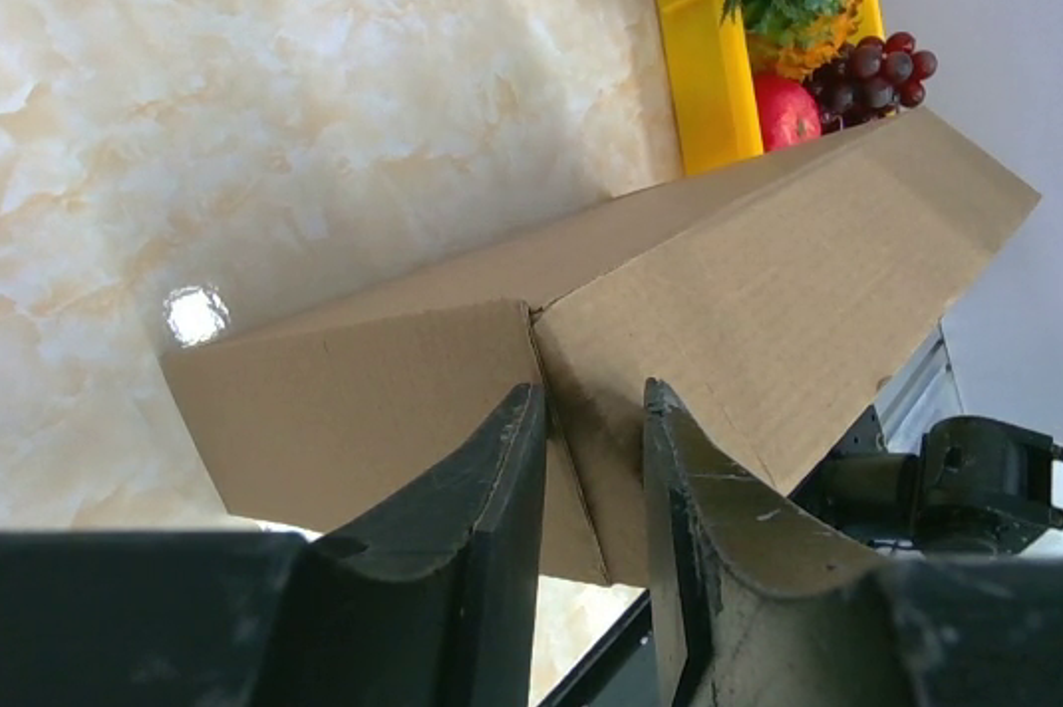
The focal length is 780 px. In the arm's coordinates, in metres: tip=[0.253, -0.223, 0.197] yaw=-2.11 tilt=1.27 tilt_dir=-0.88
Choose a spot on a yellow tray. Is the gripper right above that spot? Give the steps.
Yellow tray: pixel (706, 54)
Going straight down, the gripper lands at: (591, 402)
Gap right in the image ≈ 0.248 m
Gap up in the image ≈ 0.248 m
Image right, in the arm's axes = (cos(yaw), sin(yaw)) = (cos(-2.11), sin(-2.11)) = (-0.513, -0.858)
Image up, in the arm's axes = (-sin(yaw), cos(yaw)) = (0.858, -0.513)
Move = gap right × image right + gap up × image up = 0.248 × (-0.513, -0.858) + 0.248 × (0.858, -0.513) = (0.086, -0.340) m
Target = tip + move = (0.253, -0.223) + (0.086, -0.340) = (0.339, -0.563) m
Length of the move = √(0.086² + (-0.340)²) = 0.351 m
Lined up (within 0.02 m)? 0.351 ≥ 0.02, so no
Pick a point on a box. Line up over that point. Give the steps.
Box: pixel (771, 282)
Going straight down, the gripper lands at: (591, 402)
Gap right in the image ≈ 0.057 m
Gap up in the image ≈ 0.034 m
Image right, in the arm's axes = (cos(yaw), sin(yaw)) = (cos(-2.11), sin(-2.11)) = (-0.513, -0.858)
Image up, in the arm's axes = (-sin(yaw), cos(yaw)) = (0.858, -0.513)
Move = gap right × image right + gap up × image up = 0.057 × (-0.513, -0.858) + 0.034 × (0.858, -0.513) = (0.000, -0.066) m
Target = tip + move = (0.253, -0.223) + (0.000, -0.066) = (0.253, -0.289) m
Length of the move = √(0.000² + (-0.066)²) = 0.066 m
Lined up already (within 0.02 m)? 0.066 ≥ 0.02, so no
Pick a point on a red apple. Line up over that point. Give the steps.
Red apple: pixel (785, 104)
Going straight down, the gripper lands at: (591, 402)
Gap right in the image ≈ 0.288 m
Gap up in the image ≈ 0.218 m
Image right, in the arm's axes = (cos(yaw), sin(yaw)) = (cos(-2.11), sin(-2.11)) = (-0.513, -0.858)
Image up, in the arm's axes = (-sin(yaw), cos(yaw)) = (0.858, -0.513)
Move = gap right × image right + gap up × image up = 0.288 × (-0.513, -0.858) + 0.218 × (0.858, -0.513) = (0.039, -0.359) m
Target = tip + move = (0.253, -0.223) + (0.039, -0.359) = (0.292, -0.582) m
Length of the move = √(0.039² + (-0.359)²) = 0.361 m
Lined up already (within 0.02 m)? 0.361 ≥ 0.02, so no
